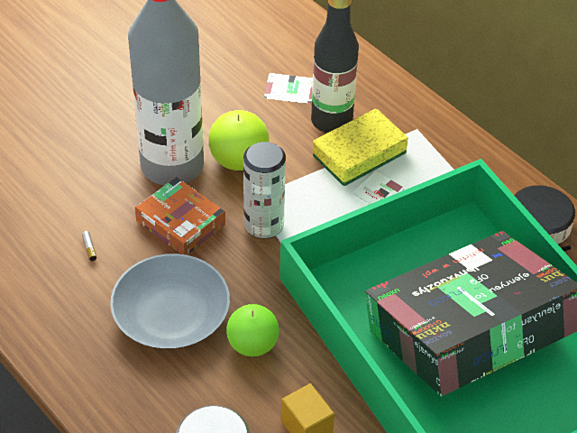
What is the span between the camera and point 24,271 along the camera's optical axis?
165.2 cm

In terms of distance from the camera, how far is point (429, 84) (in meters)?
2.400

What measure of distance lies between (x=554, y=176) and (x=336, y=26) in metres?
0.701

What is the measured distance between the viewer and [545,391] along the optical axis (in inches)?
60.70

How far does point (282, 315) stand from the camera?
5.297 ft

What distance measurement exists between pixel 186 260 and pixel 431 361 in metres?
0.360

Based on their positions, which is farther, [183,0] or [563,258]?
[183,0]

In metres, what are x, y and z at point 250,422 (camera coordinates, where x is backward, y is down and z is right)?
(-1.511, 0.241, -0.045)

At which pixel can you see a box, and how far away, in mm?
(472,311), 1495 mm

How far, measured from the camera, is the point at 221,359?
1.569 metres

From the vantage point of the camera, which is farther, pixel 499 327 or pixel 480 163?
pixel 480 163

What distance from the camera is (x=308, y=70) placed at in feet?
6.274

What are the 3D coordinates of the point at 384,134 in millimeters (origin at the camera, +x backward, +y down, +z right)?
(-1781, -113, 132)

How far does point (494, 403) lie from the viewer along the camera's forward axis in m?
1.528

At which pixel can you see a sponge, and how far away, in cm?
(360, 147), 176.4 cm

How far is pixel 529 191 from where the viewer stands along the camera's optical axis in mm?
1711

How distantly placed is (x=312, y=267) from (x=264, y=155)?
0.161 m

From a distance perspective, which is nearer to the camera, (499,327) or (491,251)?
(499,327)

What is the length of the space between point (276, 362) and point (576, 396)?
14.22 inches
